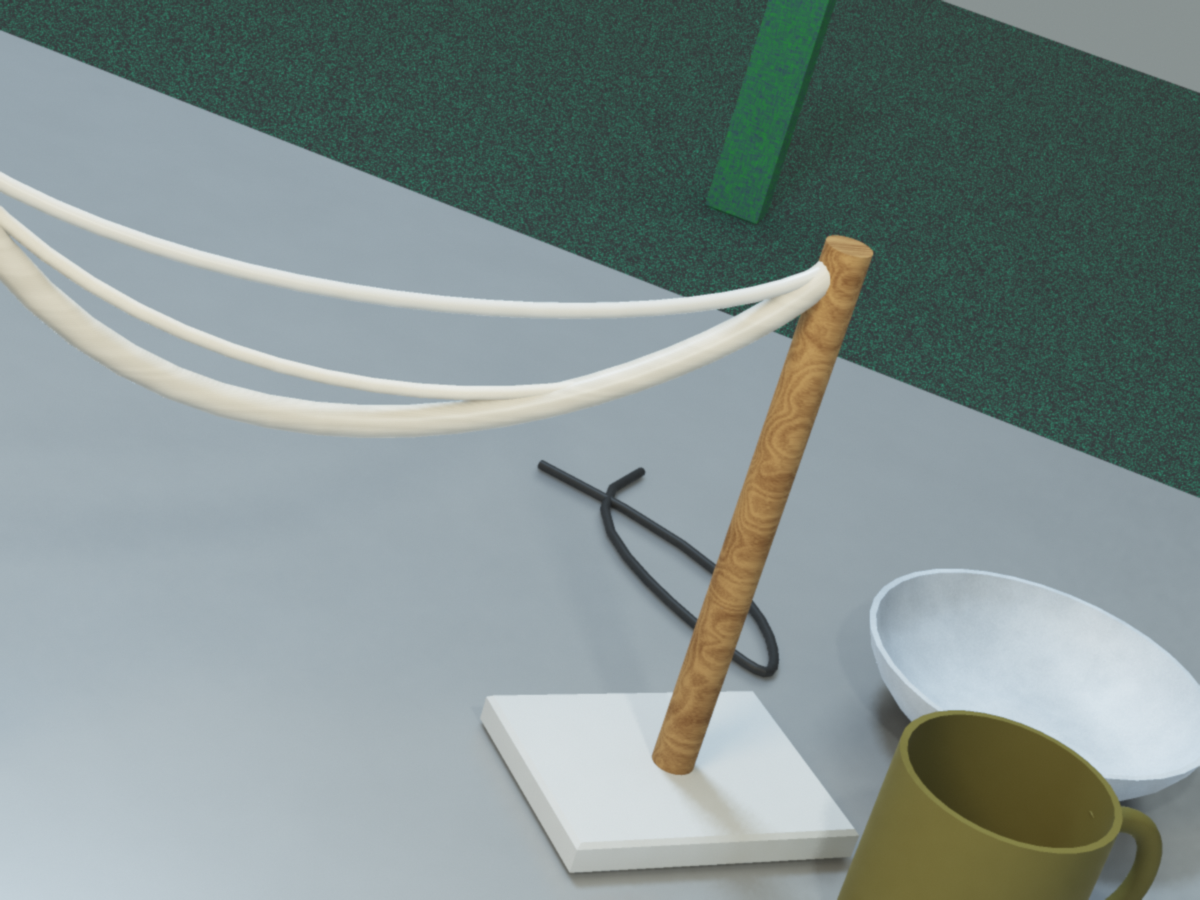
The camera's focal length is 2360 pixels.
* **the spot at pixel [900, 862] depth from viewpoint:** 34.4 in.
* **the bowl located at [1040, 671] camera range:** 44.7 in.
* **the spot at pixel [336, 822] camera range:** 35.5 in.
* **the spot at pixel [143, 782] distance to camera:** 35.1 in.
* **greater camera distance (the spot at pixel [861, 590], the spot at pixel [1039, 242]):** The spot at pixel [1039, 242].
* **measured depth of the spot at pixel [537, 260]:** 56.9 in.
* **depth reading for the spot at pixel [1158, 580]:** 50.5 in.
